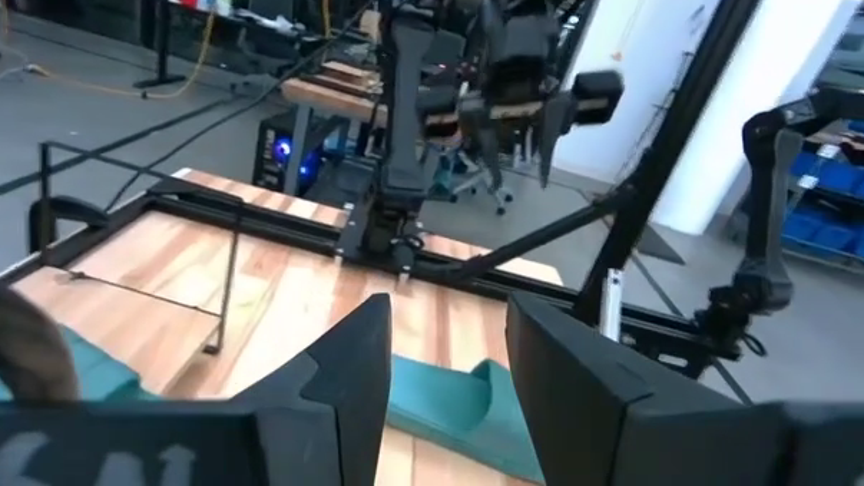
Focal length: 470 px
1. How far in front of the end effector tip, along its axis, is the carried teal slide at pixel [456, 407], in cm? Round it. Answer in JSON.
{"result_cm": 30}
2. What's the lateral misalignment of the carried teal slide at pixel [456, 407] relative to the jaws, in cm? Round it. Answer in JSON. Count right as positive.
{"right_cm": 4}
